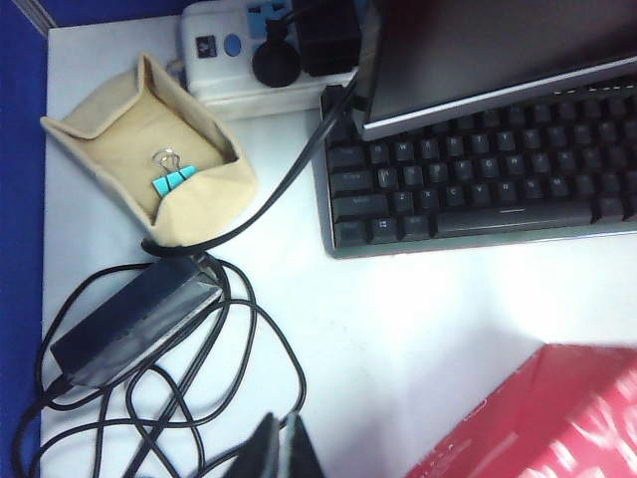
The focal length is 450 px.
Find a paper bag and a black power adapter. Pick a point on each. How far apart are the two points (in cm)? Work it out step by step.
Paper bag: at (547, 419), depth ≈ 24.0 cm
Black power adapter: at (134, 319), depth ≈ 29.4 cm
Offset across the image ≈ 24.5 cm
Depth offset = 29.4 - 24.0 = 5.4 cm
Distance = √(offset across the image² + depth offset²) = √(24.5² + 5.4²) = 25.1 cm
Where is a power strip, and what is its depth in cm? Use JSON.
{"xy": [250, 51], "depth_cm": 36.4}
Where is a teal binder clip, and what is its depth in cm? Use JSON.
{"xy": [171, 178], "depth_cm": 34.8}
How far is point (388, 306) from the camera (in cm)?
35.0
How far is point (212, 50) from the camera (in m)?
0.362
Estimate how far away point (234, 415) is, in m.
0.329
